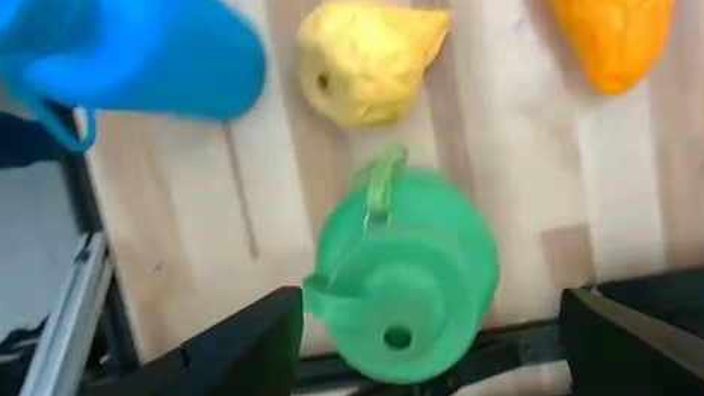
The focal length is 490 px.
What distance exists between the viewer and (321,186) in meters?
0.327

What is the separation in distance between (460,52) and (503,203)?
98 millimetres

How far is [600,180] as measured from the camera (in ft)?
0.981

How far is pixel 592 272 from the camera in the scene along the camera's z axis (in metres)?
0.305

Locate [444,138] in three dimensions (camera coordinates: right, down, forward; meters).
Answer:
(0.060, -0.038, 0.312)

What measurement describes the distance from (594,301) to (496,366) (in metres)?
0.219

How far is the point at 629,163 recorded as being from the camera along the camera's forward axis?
295mm

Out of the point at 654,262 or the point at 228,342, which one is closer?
the point at 228,342

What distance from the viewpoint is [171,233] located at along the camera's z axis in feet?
1.138

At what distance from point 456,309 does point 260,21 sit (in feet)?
0.822

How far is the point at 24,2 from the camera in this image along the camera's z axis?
0.498ft

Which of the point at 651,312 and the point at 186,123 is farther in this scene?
the point at 186,123

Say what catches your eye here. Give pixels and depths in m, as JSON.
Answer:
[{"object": "green bottle", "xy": [405, 277], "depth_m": 0.137}]

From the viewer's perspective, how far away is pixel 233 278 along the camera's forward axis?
343mm

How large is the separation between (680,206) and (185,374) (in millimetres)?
321

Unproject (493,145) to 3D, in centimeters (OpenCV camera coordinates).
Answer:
(9.0, -3.3, 30.7)

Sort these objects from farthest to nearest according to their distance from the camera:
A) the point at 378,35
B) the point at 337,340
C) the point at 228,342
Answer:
the point at 378,35
the point at 337,340
the point at 228,342

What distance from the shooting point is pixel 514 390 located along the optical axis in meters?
0.318
